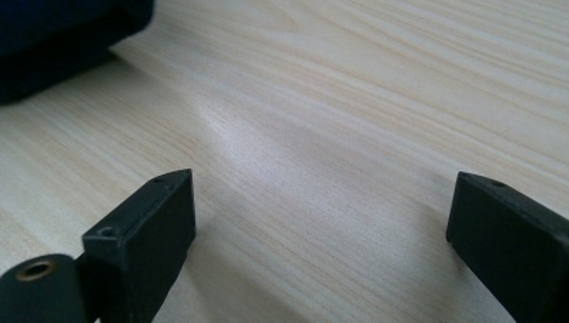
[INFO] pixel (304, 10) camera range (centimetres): 16
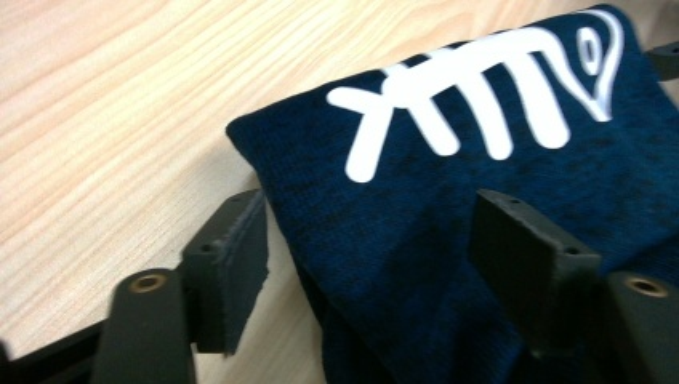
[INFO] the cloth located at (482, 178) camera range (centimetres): 14
